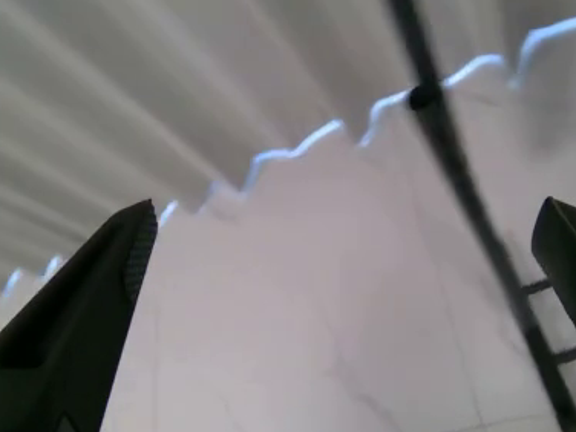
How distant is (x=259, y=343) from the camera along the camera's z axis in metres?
1.224

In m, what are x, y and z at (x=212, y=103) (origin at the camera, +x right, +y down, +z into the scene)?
(-0.187, -0.280, 1.252)

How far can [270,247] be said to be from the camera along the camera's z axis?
1.338 metres

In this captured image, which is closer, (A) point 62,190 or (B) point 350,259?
(B) point 350,259

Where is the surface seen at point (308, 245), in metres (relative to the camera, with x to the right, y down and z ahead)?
(0.054, 0.077, 1.276)

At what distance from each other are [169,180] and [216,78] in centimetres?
35.8

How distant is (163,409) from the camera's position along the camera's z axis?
4.193ft

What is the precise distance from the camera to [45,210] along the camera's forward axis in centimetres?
145.4

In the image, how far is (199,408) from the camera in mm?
1226

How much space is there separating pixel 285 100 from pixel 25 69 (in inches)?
23.10

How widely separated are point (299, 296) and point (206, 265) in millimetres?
330

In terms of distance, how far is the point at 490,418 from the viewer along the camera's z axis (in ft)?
2.968

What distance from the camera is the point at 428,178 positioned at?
1192 millimetres

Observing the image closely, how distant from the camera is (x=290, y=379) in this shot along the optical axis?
44.96 inches

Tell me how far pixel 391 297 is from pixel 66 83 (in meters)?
0.857

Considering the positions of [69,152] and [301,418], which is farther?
[69,152]

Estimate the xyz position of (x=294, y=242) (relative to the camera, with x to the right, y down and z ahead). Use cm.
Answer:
(1.9, 7.1, 130.3)

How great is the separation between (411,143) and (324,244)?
0.338 metres

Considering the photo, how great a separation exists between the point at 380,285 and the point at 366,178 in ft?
0.966

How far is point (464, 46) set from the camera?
119.3 cm
